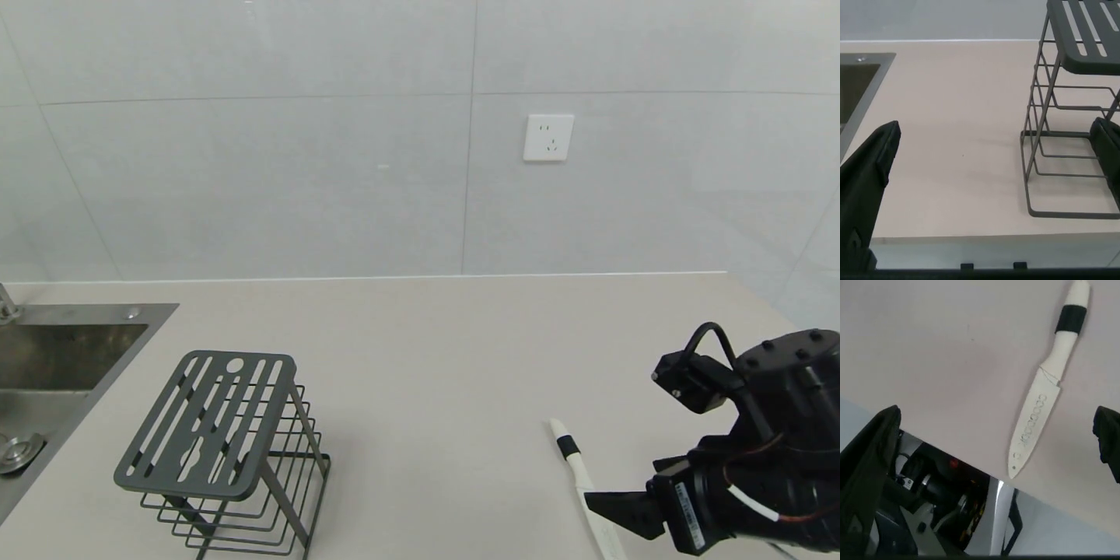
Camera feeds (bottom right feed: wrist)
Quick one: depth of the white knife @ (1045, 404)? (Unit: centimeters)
24.6
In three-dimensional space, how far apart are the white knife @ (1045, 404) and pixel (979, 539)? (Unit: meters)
0.769
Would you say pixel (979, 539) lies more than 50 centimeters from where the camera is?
Yes
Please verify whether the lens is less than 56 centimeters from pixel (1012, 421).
Yes
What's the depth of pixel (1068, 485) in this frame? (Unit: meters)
0.254
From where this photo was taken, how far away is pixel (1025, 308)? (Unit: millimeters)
249
